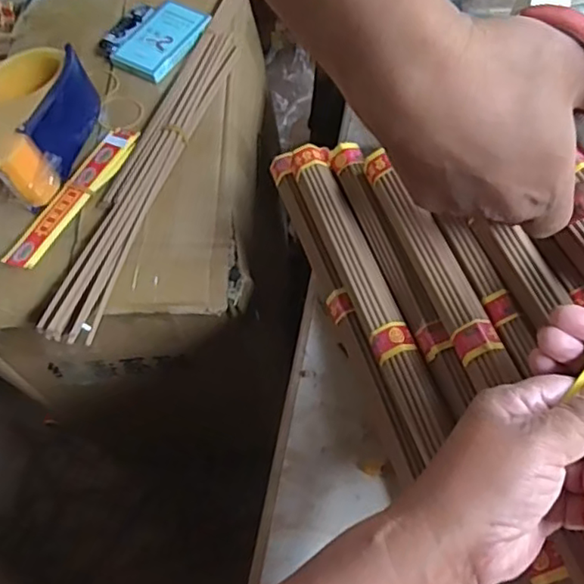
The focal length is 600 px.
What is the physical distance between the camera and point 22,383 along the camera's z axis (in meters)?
0.606

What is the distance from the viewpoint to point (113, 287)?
1.629 ft

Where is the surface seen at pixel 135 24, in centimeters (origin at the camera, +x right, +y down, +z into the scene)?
(-16.1, -27.7, 64.2)

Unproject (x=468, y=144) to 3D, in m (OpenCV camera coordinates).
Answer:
(0.080, -0.067, 0.270)

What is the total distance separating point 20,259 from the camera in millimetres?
505

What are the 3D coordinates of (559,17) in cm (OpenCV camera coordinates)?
(11.7, -12.0, 26.1)

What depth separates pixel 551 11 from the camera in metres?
0.262

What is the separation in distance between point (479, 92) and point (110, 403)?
744 mm

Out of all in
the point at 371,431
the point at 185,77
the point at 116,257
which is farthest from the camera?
the point at 185,77

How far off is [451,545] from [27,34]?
683 millimetres

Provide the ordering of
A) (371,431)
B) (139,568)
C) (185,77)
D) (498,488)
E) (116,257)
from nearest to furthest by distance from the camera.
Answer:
1. (498,488)
2. (371,431)
3. (116,257)
4. (185,77)
5. (139,568)

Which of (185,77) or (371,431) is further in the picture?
(185,77)

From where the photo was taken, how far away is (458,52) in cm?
25.1

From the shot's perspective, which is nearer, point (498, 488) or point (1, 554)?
point (498, 488)

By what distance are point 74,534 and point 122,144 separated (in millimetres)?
526

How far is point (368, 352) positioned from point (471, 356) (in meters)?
0.071

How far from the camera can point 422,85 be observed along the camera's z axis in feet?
0.844

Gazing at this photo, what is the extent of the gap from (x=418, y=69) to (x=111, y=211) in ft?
1.120

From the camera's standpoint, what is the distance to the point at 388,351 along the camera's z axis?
1.219 ft

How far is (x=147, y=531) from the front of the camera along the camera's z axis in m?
0.801

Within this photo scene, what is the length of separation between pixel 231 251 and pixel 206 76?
7.72 inches

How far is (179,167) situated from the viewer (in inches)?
21.92

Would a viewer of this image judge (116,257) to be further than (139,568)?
No
